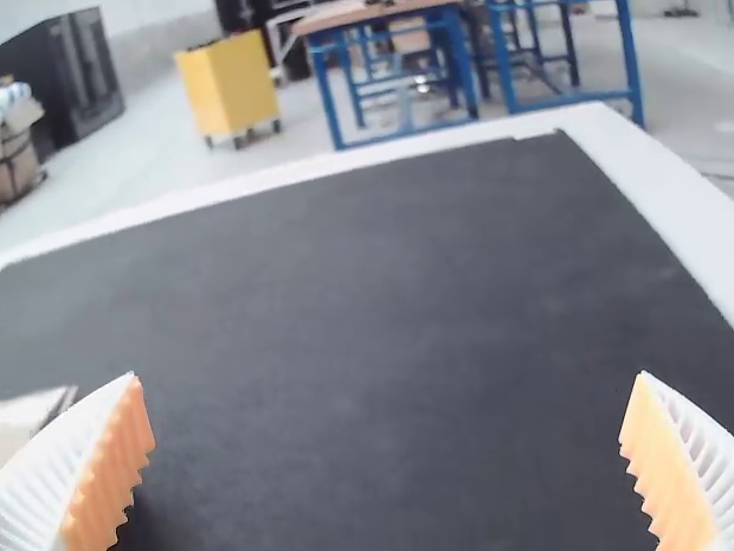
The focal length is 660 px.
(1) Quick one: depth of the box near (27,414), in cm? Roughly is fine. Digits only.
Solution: 35
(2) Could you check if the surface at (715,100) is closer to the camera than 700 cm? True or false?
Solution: true
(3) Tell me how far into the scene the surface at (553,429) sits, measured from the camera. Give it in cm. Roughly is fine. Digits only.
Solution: 37
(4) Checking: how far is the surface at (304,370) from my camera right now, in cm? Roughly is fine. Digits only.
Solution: 51
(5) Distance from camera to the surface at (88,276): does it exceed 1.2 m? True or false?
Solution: false
